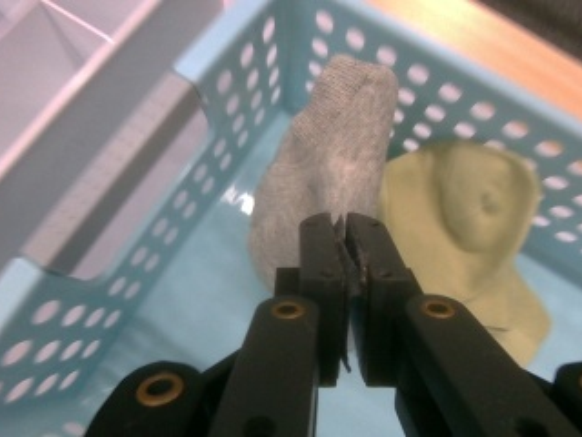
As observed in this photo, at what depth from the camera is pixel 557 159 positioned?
157mm

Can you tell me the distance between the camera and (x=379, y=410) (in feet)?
0.625

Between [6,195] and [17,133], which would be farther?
[17,133]

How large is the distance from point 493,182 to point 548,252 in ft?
0.241

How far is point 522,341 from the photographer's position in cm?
19.1

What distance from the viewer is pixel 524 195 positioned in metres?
0.165

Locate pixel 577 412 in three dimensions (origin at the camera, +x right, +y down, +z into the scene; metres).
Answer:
(0.039, 0.026, 0.052)

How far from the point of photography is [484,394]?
5.0 cm

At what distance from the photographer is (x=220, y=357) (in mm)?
195

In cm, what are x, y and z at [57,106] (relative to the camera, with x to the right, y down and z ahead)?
(-8.3, -4.0, 14.2)

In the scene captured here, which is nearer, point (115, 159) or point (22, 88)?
point (115, 159)

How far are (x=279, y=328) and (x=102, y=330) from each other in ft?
0.463

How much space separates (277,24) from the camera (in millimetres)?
165

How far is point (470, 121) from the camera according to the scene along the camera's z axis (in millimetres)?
166

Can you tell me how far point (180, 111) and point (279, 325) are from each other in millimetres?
102

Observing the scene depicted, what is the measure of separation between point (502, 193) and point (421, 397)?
133 mm

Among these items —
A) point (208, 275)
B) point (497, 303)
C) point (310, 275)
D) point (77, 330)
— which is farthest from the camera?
point (208, 275)

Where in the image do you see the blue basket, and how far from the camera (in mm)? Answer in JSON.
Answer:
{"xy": [190, 182], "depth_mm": 176}
